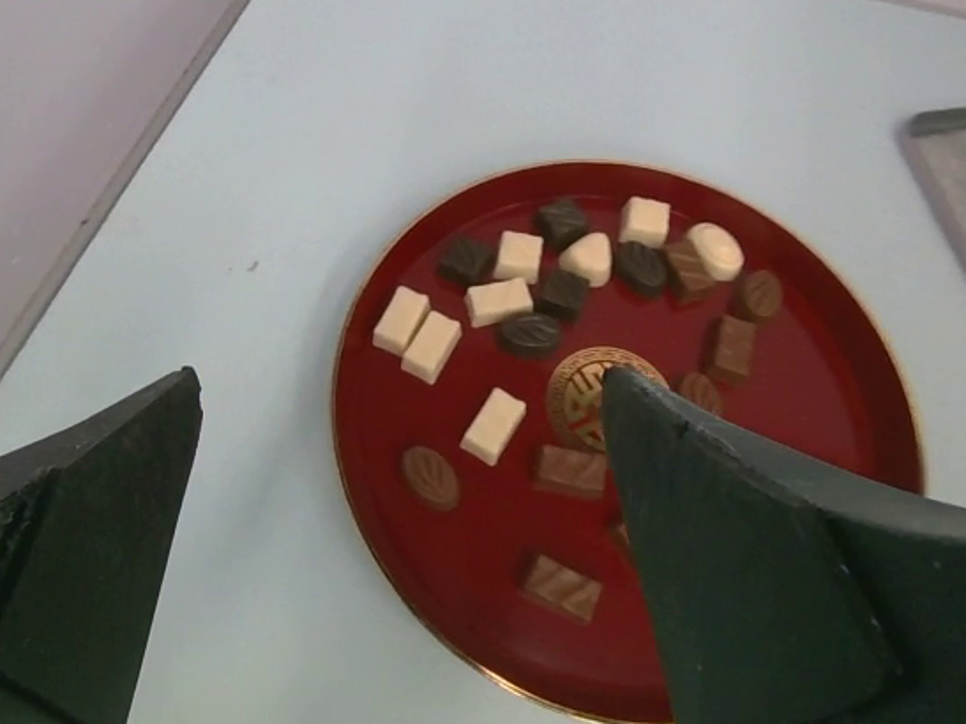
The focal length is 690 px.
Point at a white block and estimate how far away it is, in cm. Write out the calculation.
Location: (497, 422)
Edge pixels: (476, 455), (511, 396)
Size in the image = sqrt((511 - 476)**2 + (455 - 396)**2) = 69 px
True size ~ 3.6 cm
Distance = focal length * true size / size in the image = 690 * 3.6 / 69 = 36.0 cm
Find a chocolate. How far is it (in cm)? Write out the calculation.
Location: (571, 472)
Edge pixels: (566, 493), (573, 451)
Size in the image = sqrt((573 - 566)**2 + (493 - 451)**2) = 43 px
True size ~ 2.1 cm
Distance = focal length * true size / size in the image = 690 * 2.1 / 43 = 33.7 cm
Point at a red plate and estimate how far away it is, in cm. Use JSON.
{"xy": [827, 396], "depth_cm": 37.8}
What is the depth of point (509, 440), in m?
0.37
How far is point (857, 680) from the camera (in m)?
0.07
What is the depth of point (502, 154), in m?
0.46
